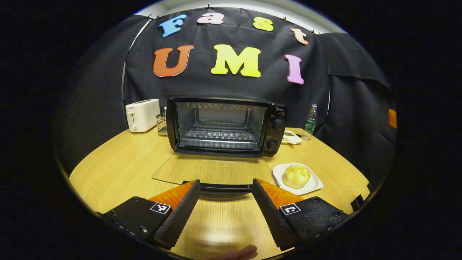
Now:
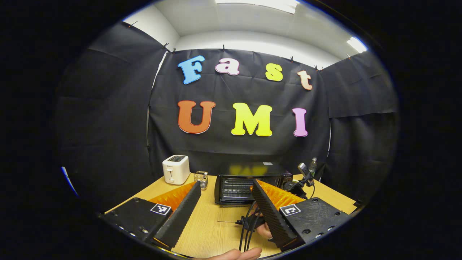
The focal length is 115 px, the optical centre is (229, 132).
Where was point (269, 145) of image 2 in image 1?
[257, 87]
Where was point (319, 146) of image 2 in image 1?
[318, 99]
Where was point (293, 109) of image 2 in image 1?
[286, 55]
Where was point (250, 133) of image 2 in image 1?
[234, 72]
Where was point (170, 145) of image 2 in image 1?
[143, 93]
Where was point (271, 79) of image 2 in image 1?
[260, 28]
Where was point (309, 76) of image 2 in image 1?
[304, 34]
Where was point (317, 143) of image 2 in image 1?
[315, 96]
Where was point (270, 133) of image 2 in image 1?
[258, 74]
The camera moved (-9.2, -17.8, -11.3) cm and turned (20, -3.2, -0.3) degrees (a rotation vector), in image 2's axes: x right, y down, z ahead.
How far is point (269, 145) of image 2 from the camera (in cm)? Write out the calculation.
Same point in image 1: (257, 87)
Lens distortion: too large to triangulate
Estimated depth ≈ 84.8 cm
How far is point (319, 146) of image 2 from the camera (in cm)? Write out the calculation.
Same point in image 1: (318, 99)
Lens distortion: too large to triangulate
Estimated depth ≈ 81.9 cm
